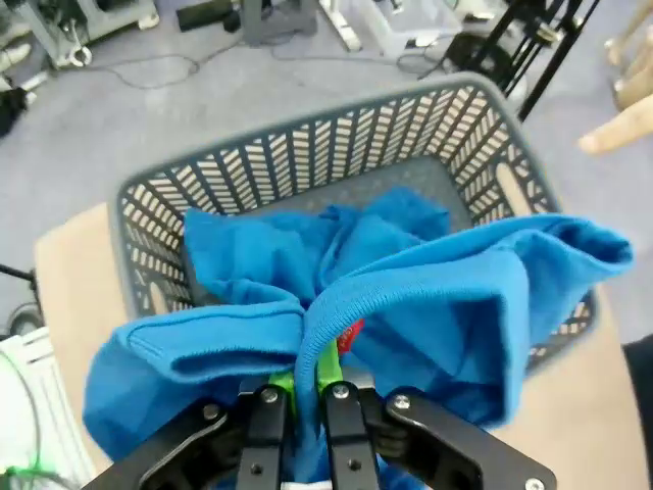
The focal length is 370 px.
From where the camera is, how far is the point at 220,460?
95mm

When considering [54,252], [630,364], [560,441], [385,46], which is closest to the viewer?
[560,441]

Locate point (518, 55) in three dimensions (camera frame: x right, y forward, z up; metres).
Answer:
(0.556, 0.863, 0.577)

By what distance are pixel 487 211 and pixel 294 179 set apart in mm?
181

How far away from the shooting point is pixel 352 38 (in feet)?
4.74

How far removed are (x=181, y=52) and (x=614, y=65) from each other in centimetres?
253.8

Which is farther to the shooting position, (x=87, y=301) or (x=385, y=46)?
(x=385, y=46)

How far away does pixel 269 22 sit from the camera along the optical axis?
1389 millimetres

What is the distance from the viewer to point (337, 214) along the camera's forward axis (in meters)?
0.32

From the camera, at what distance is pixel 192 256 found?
26.6cm

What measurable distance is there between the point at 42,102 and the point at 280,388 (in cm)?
208.7

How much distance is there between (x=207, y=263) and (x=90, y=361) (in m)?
0.19

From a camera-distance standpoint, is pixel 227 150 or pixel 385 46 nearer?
pixel 227 150

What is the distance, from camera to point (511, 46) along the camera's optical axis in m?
1.55

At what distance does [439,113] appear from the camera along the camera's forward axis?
296mm

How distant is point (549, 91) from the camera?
149.3cm

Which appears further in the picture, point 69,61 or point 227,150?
point 69,61

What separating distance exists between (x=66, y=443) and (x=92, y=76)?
1720mm

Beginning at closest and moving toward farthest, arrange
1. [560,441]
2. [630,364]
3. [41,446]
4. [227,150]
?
[227,150] < [560,441] < [41,446] < [630,364]

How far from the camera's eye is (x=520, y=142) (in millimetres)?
249

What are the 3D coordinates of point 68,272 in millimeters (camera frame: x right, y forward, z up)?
(-277, 333, -18)

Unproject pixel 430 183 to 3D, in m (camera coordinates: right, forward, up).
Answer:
(0.105, 0.364, 0.073)

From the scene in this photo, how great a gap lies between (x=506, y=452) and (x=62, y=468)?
0.61m
